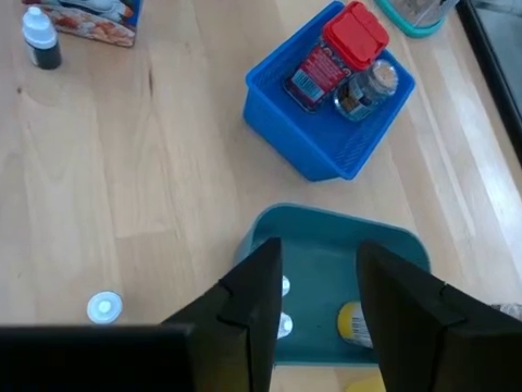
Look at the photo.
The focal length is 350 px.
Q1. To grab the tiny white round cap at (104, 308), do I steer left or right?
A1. Going by the photo, left.

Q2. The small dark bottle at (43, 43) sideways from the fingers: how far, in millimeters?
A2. 174mm left.

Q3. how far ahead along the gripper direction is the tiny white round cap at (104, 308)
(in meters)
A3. The tiny white round cap at (104, 308): 0.06m.

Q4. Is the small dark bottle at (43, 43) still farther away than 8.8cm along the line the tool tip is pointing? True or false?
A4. true

